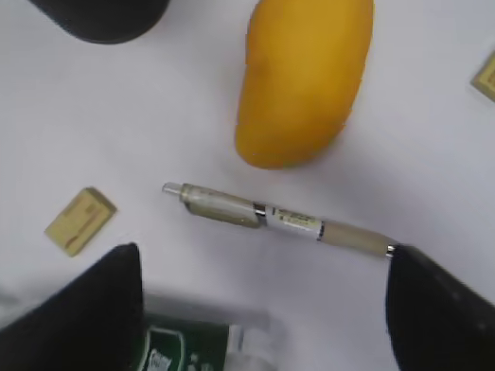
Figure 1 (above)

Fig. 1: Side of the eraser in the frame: left.
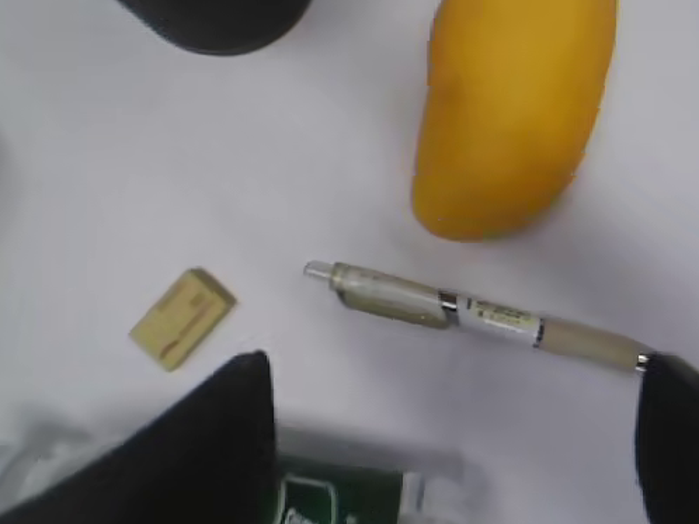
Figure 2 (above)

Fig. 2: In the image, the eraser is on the left.
